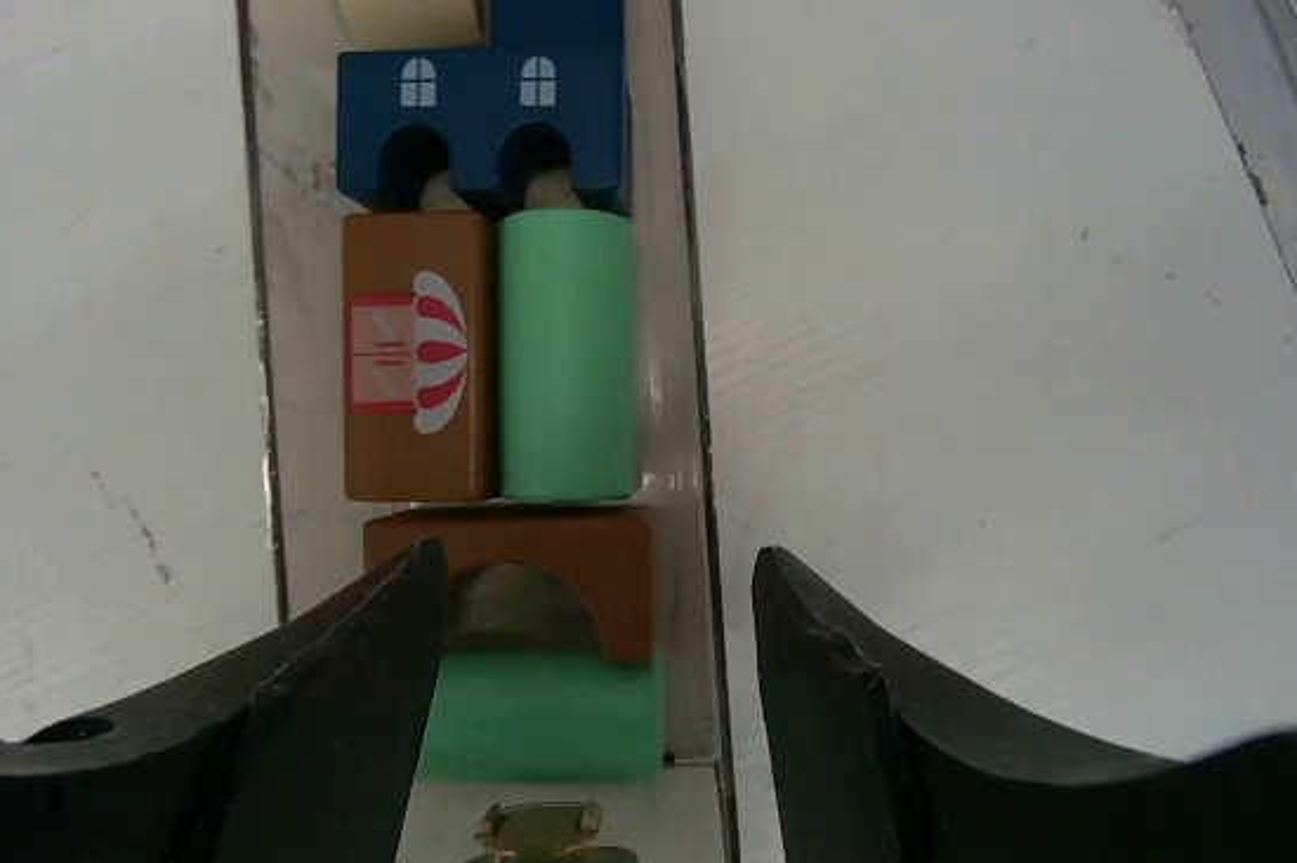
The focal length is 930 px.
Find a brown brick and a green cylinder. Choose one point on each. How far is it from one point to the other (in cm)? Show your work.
Brown brick: at (418, 269), depth ≈ 18.8 cm
Green cylinder: at (567, 258), depth ≈ 18.8 cm
Gap across the image ≈ 3.0 cm
Depth gap = 18.8 - 18.8 = 0.0 cm
Distance = sqrt(gap across the image^2 + depth gap^2) = sqrt(3.0^2 + 0.0^2) = 3.0 cm
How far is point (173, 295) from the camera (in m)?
0.22
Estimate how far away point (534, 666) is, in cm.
19.3
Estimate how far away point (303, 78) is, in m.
0.22
